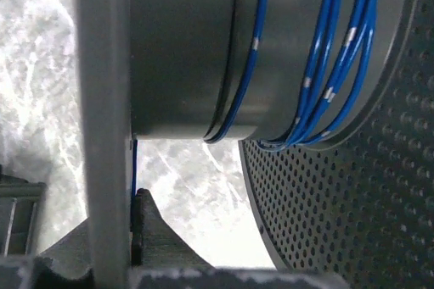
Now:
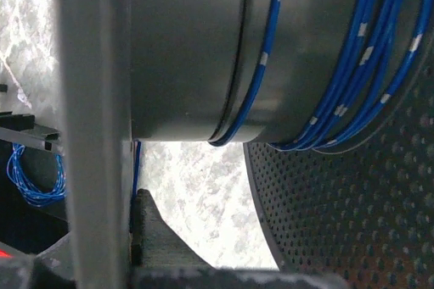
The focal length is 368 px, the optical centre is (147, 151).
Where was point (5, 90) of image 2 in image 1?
out of view
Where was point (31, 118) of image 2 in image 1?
out of view
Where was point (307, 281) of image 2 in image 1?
on the gripper
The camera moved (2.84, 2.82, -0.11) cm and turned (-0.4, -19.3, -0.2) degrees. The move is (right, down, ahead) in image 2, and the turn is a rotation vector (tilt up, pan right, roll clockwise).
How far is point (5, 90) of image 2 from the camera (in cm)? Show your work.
In image 1: out of view, so can't triangulate
Depth ≈ 41.6 cm
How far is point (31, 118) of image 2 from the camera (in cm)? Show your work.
In image 1: out of view, so can't triangulate
Depth ≈ 39.7 cm
